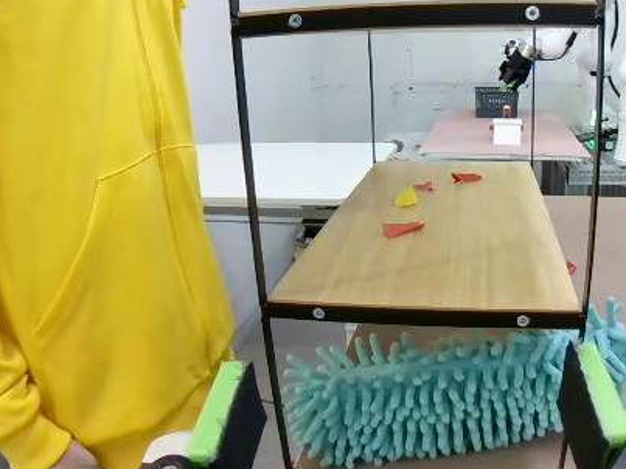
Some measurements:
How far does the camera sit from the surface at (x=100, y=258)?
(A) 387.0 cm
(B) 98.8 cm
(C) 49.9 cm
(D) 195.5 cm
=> (C) 49.9 cm
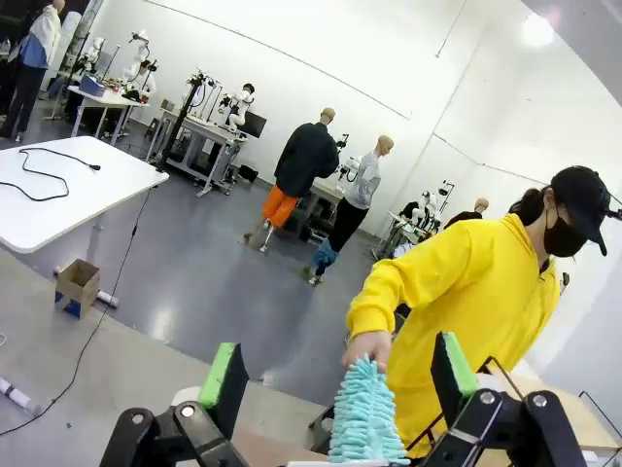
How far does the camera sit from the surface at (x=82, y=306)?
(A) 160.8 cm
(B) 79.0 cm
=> (A) 160.8 cm
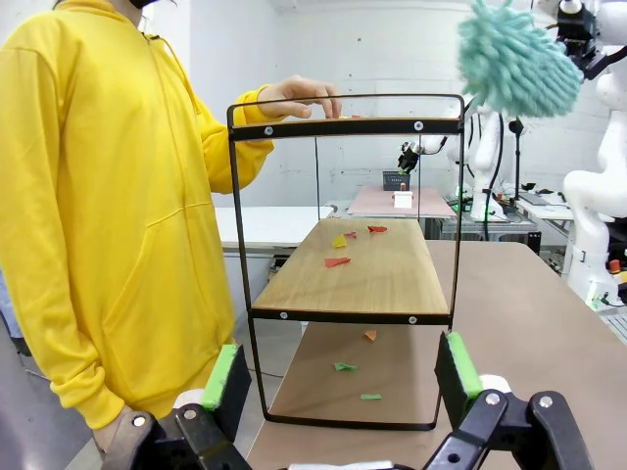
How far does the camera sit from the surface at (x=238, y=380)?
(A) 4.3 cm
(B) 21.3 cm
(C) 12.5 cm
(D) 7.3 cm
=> (C) 12.5 cm
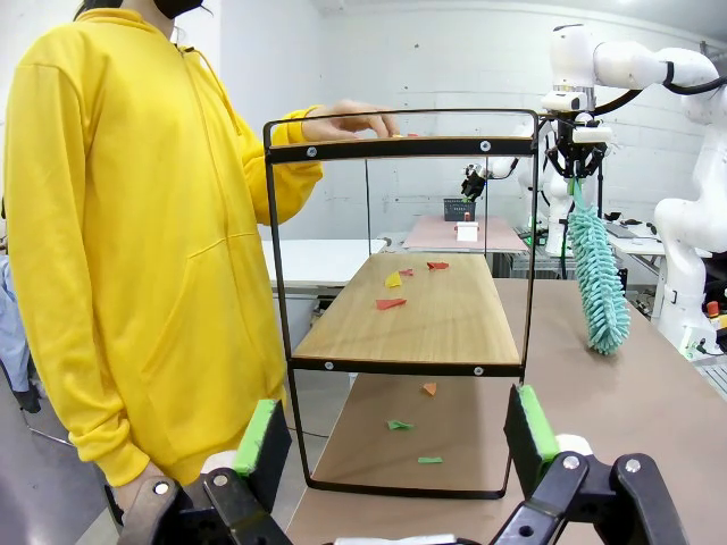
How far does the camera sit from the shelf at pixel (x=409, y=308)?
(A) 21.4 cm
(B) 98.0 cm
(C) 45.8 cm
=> (C) 45.8 cm
